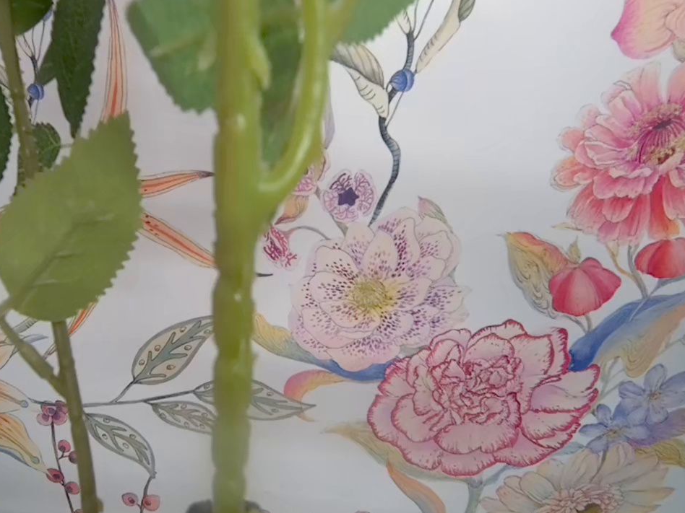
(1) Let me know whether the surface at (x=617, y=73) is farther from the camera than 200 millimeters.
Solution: Yes.
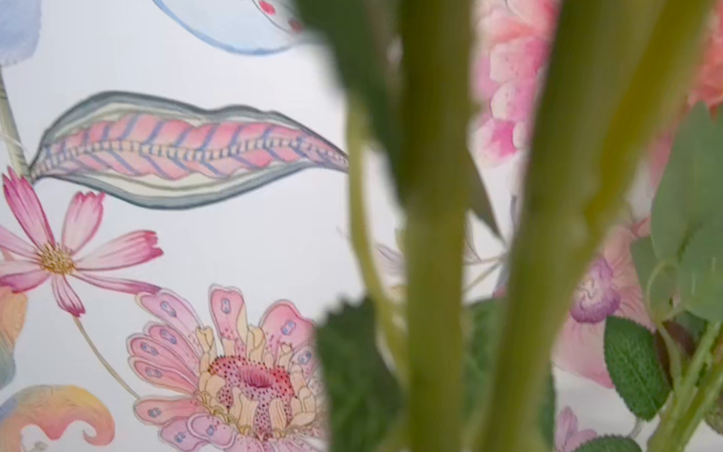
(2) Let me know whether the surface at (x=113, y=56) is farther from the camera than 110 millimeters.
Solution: Yes.
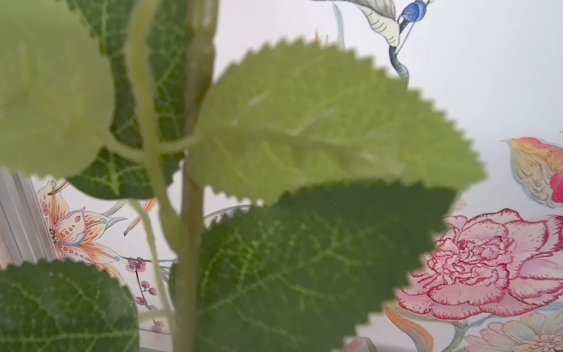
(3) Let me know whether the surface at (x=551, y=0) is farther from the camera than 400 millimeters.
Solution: No.
